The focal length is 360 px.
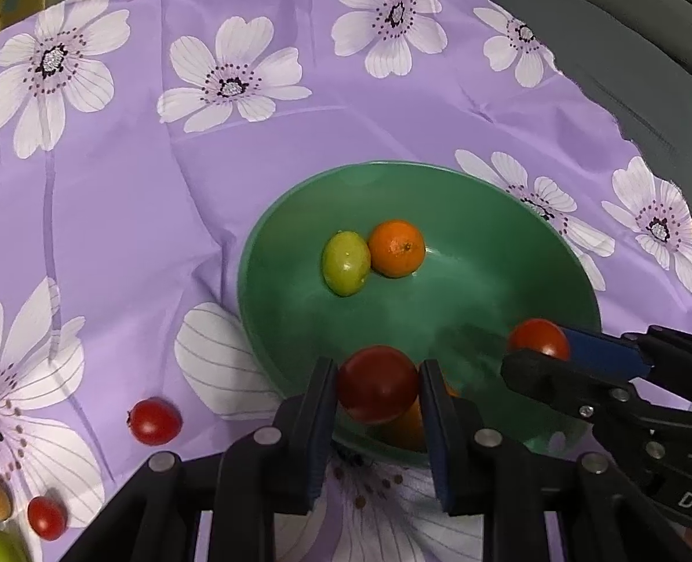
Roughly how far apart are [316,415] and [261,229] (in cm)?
12.6

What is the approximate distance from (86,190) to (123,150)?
2.98 inches

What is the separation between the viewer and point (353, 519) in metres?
0.139

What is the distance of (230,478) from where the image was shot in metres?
0.063

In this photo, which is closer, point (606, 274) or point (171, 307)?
point (171, 307)

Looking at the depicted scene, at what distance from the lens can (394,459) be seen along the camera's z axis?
0.120 meters

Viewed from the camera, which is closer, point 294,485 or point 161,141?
point 294,485

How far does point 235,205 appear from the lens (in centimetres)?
29.9

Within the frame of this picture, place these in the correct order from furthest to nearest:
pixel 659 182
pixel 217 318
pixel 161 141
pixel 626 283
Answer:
1. pixel 659 182
2. pixel 161 141
3. pixel 626 283
4. pixel 217 318

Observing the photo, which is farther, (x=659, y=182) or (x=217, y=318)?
(x=659, y=182)

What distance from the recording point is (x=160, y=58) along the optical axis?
388mm

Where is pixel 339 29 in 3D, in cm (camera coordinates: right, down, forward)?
(-2.2, -43.3, 50.4)

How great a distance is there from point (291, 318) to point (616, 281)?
0.349 m

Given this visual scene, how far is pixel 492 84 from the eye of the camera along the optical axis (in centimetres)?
55.2

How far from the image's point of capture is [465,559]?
12.2 cm

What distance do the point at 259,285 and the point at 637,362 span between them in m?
0.190

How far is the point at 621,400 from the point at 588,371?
0.019 meters

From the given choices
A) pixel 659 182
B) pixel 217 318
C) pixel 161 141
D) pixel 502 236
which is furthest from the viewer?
pixel 659 182

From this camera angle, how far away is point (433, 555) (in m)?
0.128

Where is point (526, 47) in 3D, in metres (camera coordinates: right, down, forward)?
(0.344, -0.468, 0.525)

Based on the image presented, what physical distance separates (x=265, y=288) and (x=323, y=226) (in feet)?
0.231

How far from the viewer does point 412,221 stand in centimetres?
27.0

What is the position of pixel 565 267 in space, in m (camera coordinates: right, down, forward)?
(0.143, -0.009, 0.202)
